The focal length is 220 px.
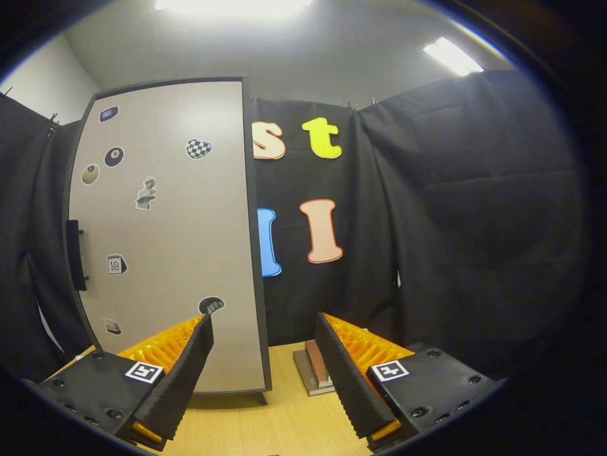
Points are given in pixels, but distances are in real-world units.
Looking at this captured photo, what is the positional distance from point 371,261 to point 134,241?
2.729ft

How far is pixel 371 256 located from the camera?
2.851 ft

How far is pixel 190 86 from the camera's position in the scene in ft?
1.01

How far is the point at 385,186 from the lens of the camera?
82.5 cm

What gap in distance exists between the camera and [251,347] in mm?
353

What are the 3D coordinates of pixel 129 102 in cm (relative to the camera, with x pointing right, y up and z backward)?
(-33.8, 30.6, -25.5)

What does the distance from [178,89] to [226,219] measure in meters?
0.34

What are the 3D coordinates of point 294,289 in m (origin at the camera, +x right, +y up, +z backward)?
(-0.035, -0.348, -1.025)

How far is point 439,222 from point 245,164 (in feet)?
2.04

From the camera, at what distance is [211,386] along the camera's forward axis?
321mm

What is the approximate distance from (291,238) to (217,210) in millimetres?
679

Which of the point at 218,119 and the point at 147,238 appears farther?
the point at 218,119

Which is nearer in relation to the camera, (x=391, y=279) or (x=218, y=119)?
(x=218, y=119)

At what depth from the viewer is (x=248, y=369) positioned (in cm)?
35.1

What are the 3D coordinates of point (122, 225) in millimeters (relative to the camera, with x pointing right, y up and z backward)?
(-301, 6, -266)

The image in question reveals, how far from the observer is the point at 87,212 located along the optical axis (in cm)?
23.2

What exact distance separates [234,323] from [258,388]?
23.5cm

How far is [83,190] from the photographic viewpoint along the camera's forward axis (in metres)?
0.23

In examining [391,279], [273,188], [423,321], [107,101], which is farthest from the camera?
[273,188]

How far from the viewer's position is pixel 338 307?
99.1cm

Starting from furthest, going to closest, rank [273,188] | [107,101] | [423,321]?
[273,188]
[423,321]
[107,101]

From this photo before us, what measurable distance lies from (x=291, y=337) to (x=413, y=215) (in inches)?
36.79
